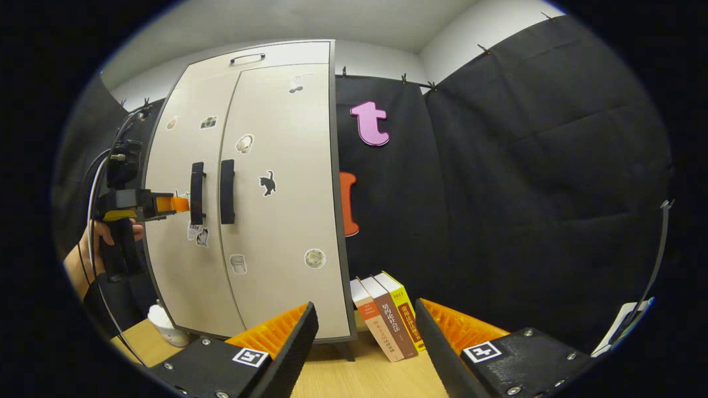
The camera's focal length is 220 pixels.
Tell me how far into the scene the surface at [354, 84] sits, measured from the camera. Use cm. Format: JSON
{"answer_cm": 104.5}
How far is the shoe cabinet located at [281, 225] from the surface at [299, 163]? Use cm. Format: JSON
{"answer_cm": 15.5}
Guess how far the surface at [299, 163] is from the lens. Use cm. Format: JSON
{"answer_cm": 43.9}
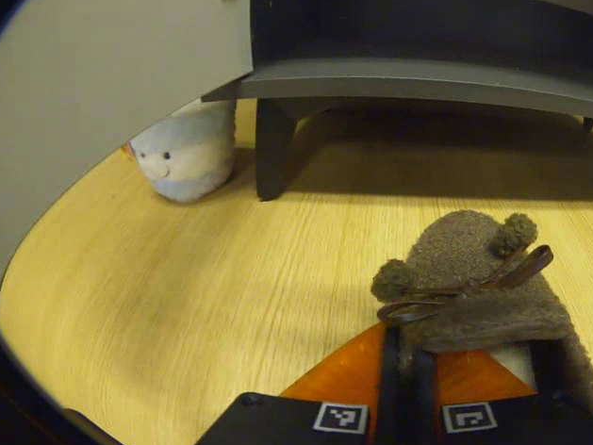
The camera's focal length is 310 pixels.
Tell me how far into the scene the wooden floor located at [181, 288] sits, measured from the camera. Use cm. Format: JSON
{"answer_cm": 25.9}
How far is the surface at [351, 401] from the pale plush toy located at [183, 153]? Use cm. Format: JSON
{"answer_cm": 29.4}
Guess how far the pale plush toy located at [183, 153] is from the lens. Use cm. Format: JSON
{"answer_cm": 30.0}
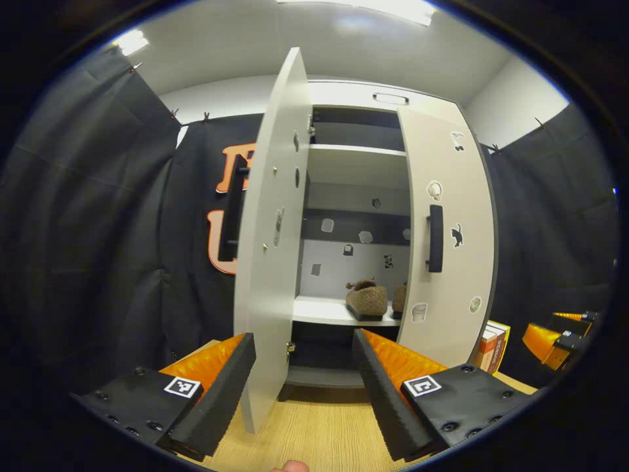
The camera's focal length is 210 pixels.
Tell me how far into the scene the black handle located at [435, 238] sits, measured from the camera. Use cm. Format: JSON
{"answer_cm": 38.2}
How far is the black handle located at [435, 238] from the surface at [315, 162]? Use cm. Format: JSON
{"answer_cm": 42.1}
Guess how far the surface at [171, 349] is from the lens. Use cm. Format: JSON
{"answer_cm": 85.8}
